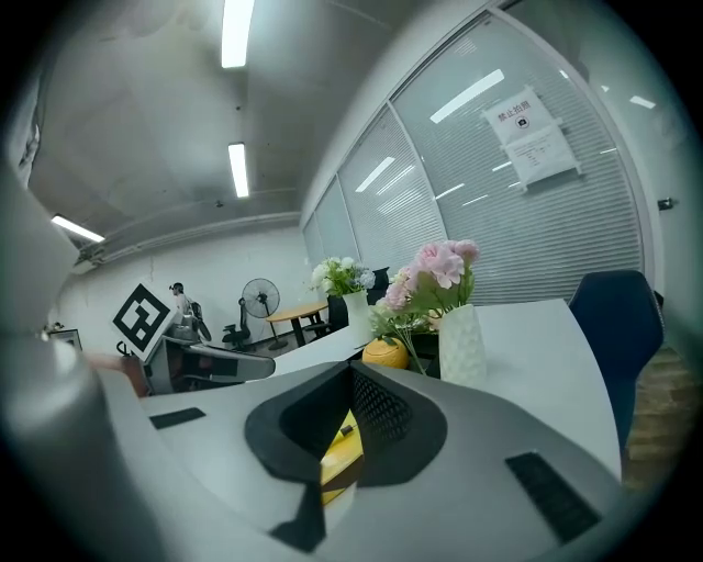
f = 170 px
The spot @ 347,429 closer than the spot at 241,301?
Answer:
Yep
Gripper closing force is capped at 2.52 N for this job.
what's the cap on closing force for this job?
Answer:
The closing force is capped at 2.52 N.
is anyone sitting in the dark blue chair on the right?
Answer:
No, the dark blue chair is empty.
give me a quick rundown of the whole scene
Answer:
Wide fisheye view of an office, with the gripper's dark jaws in the foreground over a pale desk and something yellow visible between them. Flowers in white vases stand ahead, with a dark blue chair to the right and a glass partition with blinds behind. Further back there's a standing fan, a wooden table and a black-and-white square marker, under strip ceiling lights.
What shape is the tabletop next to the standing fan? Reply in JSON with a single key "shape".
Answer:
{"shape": "round"}
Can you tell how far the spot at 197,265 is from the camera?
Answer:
Somewhere near 2.88 m.
